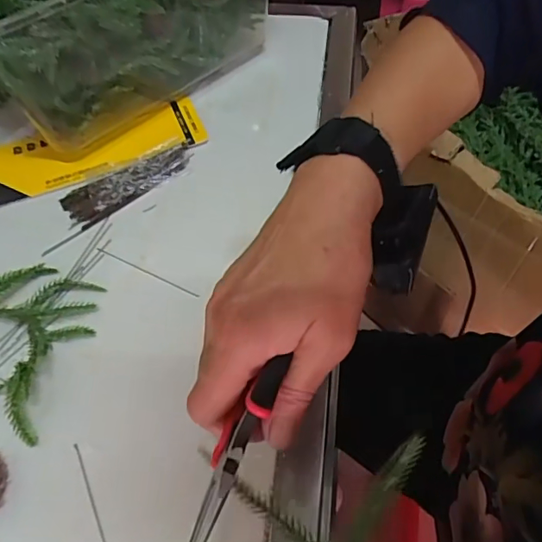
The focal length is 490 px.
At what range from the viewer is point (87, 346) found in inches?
14.81

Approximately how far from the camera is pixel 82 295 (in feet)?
1.31

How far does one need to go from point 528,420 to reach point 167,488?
0.23 metres

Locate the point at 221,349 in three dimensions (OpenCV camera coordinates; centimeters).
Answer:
(-2.2, 3.7, 23.6)

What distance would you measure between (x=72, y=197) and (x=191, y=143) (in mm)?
114

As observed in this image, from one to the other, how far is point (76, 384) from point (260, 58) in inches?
15.03

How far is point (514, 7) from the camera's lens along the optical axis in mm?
269

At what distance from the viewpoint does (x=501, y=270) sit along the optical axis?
798mm

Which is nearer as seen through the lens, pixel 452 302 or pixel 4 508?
pixel 4 508

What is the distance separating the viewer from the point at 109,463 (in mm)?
332

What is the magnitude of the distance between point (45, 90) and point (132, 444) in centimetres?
28.9

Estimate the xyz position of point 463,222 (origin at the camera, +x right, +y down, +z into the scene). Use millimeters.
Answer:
(334, -85, 814)

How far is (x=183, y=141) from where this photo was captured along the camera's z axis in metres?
0.47

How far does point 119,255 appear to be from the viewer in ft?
1.38

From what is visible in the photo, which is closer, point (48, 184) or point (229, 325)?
point (229, 325)

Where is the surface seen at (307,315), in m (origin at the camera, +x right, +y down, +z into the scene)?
(0.017, 0.020, 0.221)

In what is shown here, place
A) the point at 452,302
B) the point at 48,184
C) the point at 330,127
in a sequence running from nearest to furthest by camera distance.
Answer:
the point at 330,127 < the point at 48,184 < the point at 452,302

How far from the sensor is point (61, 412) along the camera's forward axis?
0.35 m

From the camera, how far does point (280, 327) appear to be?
22.5 centimetres

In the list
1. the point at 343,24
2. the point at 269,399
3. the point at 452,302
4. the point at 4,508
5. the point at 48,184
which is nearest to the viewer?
the point at 269,399

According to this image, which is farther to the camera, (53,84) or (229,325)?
(53,84)

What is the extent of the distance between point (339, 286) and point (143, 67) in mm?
343

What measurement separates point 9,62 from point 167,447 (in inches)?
12.22
